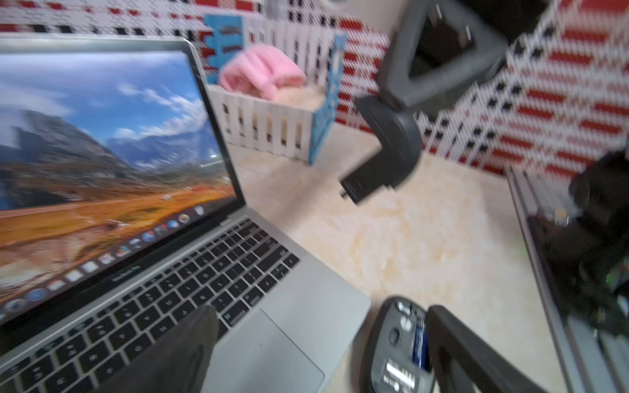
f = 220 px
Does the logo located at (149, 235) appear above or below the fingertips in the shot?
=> above
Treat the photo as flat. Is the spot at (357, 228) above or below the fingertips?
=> above
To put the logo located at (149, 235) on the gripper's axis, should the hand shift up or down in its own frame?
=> down
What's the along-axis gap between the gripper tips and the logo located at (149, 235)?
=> around 13 cm
